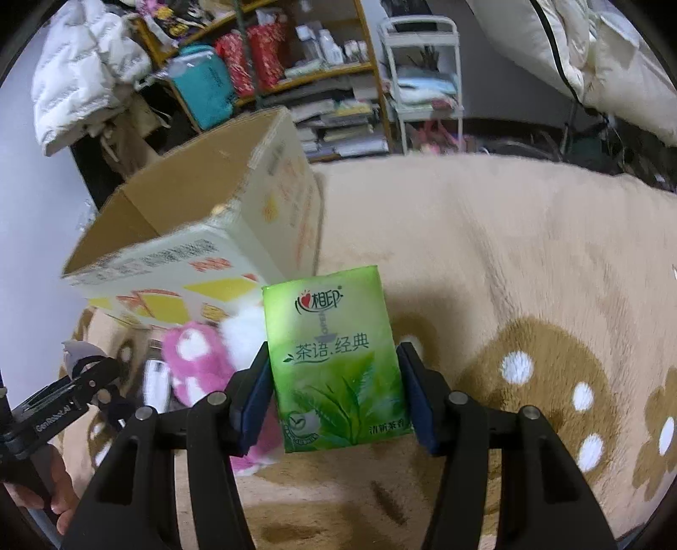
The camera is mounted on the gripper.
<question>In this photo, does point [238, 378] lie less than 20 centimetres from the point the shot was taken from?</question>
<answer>yes</answer>
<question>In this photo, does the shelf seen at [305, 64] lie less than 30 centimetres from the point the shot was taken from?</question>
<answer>no</answer>
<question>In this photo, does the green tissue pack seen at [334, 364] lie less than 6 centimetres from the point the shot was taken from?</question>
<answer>no</answer>
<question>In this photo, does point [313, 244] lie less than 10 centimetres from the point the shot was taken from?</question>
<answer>no</answer>
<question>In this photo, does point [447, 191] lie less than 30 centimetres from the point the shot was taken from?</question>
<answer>yes</answer>
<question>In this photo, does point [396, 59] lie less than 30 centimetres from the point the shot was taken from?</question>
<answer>no</answer>
